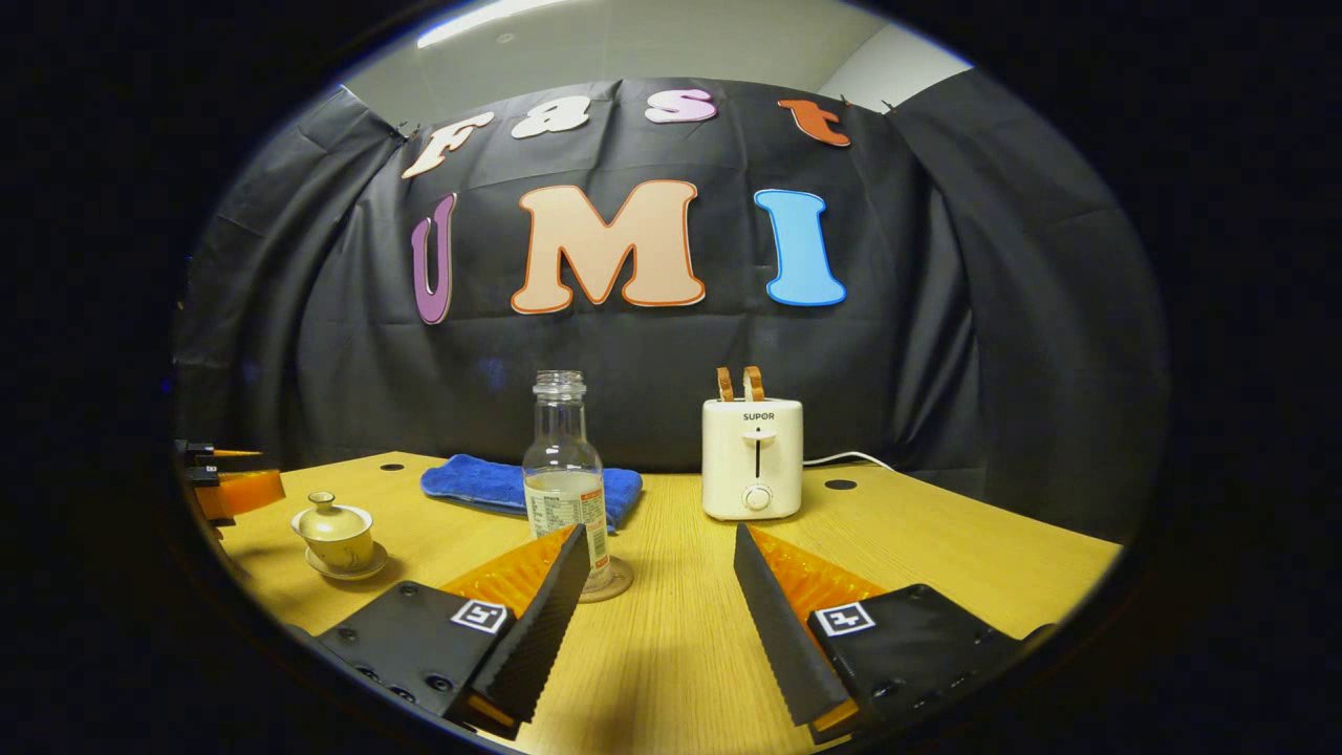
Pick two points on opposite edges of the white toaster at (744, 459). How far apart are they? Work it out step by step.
Real span ≈ 12.0 cm
Edge pixels: (702, 459), (801, 459)
Span in the image = 801 − 702 = 99 px
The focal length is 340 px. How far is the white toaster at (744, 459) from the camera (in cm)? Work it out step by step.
Depth = focal length × real span ÷ span in the image = 340 × 12.0 ÷ 99 = 41.2 cm
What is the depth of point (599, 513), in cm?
23.4
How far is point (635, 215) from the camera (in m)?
0.596
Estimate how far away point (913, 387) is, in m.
0.571
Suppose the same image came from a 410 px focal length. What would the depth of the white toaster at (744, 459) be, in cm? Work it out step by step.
Depth = focal length × real span ÷ span in the image = 410 × 12.0 ÷ 99 = 49.7 cm
